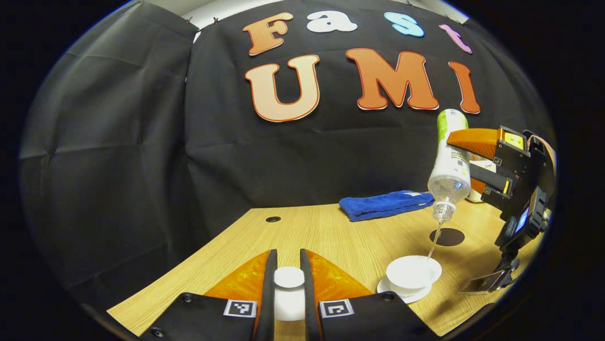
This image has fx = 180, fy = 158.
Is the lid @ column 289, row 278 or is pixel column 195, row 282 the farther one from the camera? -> Pixel column 195, row 282.
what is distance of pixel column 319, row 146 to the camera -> 70.3 cm.
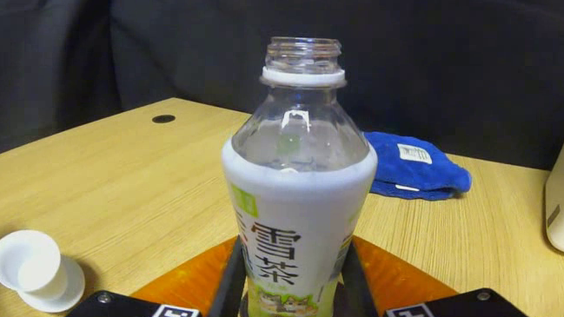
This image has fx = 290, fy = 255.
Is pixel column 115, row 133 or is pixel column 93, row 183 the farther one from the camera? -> Pixel column 115, row 133.
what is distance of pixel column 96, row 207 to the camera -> 27.0 cm.
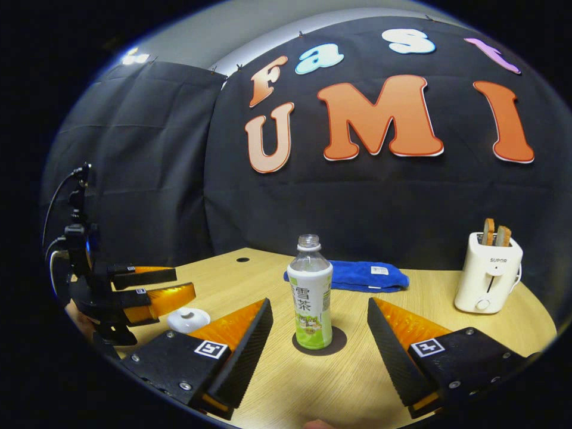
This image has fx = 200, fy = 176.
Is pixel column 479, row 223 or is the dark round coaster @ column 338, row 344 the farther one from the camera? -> Pixel column 479, row 223.
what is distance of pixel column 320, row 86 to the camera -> 48.0 cm.
